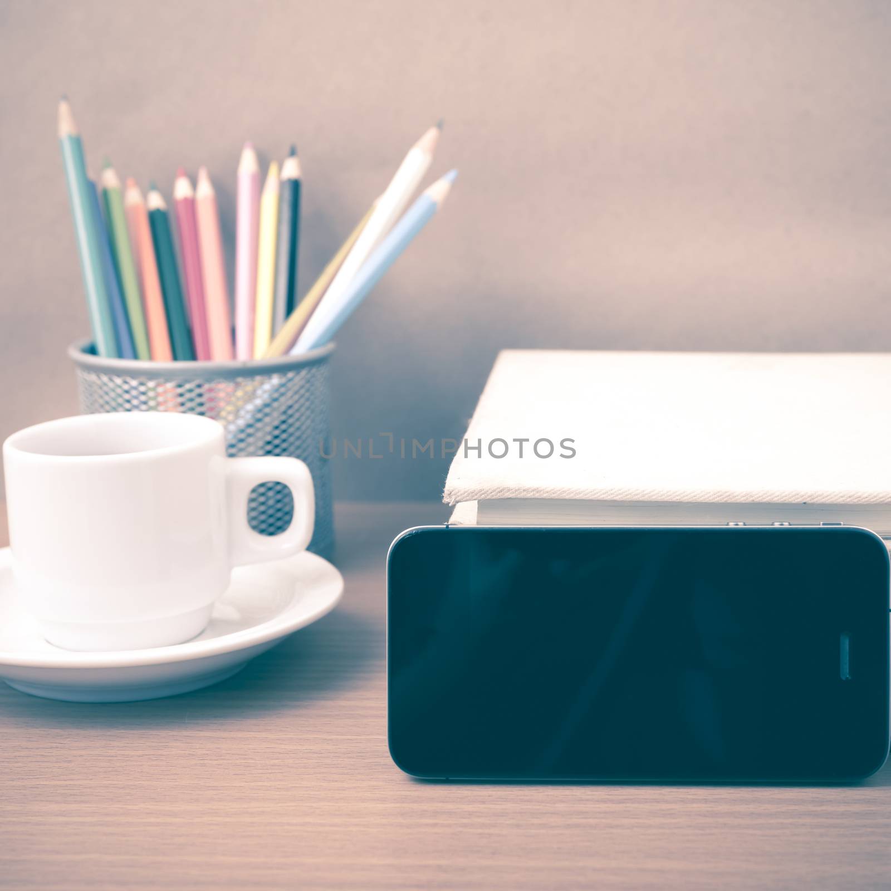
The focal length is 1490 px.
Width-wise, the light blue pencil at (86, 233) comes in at 7 mm.
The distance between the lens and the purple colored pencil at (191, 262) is 520 mm.
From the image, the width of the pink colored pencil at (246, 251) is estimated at 7 mm.
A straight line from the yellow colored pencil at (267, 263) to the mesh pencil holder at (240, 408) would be 60 mm long.
